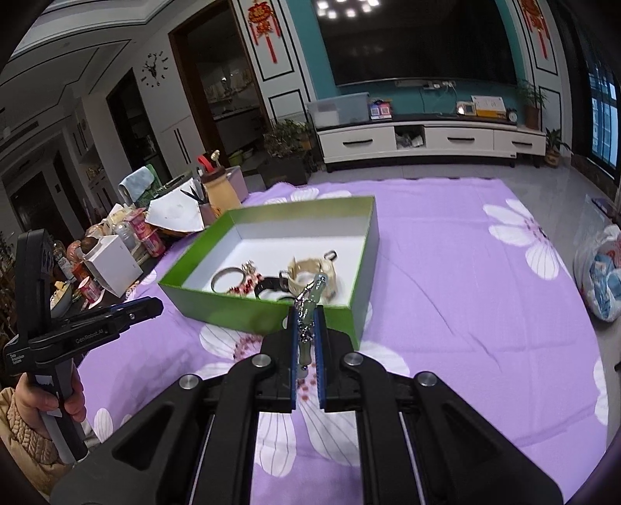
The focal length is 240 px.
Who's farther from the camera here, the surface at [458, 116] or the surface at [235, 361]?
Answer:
The surface at [458, 116]
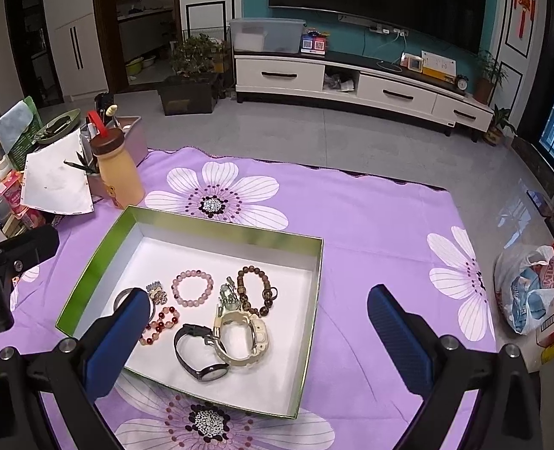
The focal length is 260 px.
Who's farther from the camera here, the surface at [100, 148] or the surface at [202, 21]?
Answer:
The surface at [202, 21]
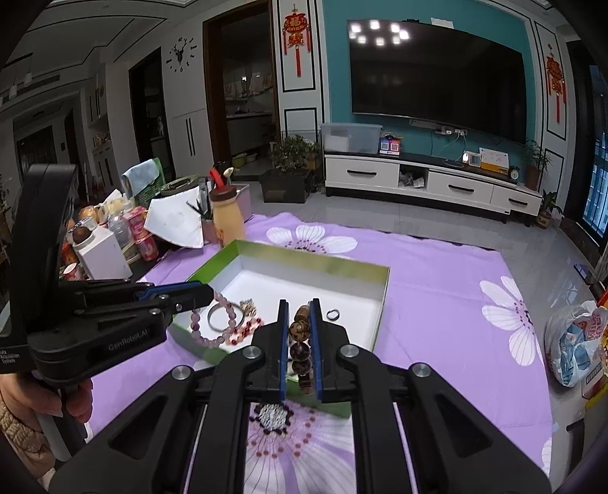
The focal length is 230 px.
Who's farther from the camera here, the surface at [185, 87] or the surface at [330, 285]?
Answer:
The surface at [185, 87]
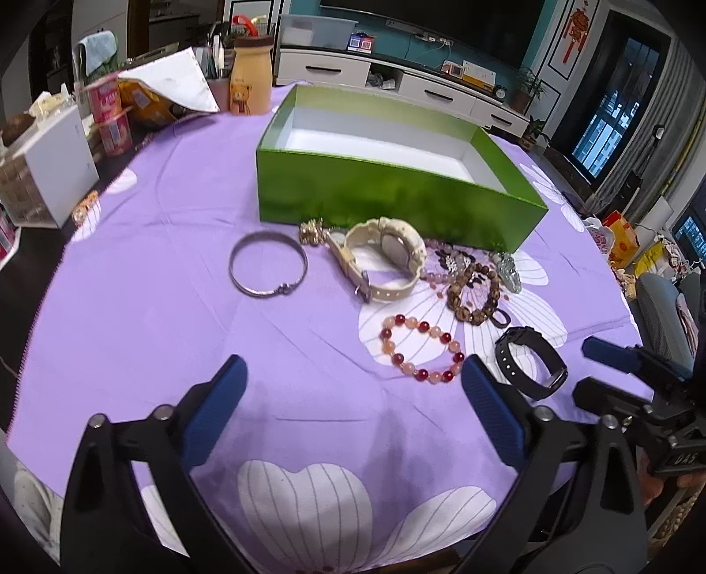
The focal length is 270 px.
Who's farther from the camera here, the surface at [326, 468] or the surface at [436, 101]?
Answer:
The surface at [436, 101]
